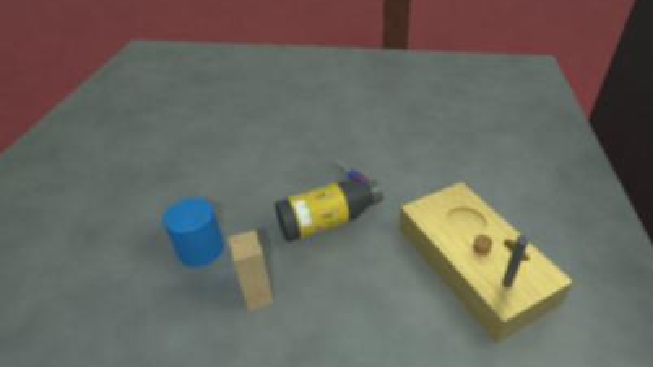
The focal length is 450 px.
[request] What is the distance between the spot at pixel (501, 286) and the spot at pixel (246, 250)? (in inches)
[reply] 9.9 in
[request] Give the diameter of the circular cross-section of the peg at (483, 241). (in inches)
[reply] 0.7 in
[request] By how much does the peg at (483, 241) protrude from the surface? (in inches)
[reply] 0.4 in
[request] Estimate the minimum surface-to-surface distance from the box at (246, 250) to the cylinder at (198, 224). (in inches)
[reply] 2.2 in
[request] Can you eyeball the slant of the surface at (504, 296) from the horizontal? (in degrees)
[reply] 1 degree
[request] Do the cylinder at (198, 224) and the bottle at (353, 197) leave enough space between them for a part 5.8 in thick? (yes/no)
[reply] no
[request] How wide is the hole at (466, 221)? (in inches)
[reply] 1.8 in
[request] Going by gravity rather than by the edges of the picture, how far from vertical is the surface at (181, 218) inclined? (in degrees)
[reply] 90 degrees
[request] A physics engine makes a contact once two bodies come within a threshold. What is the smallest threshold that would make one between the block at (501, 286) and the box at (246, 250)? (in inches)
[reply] 6.7 in
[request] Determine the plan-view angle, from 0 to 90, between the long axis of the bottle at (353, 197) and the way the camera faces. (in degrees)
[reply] 71 degrees
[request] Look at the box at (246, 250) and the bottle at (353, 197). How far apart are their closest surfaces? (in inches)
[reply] 1.9 in
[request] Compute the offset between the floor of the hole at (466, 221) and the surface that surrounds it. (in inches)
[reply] 0.2 in
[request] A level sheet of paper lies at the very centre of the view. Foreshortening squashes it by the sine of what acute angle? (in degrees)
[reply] 41 degrees
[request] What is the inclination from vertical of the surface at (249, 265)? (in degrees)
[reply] 1 degree
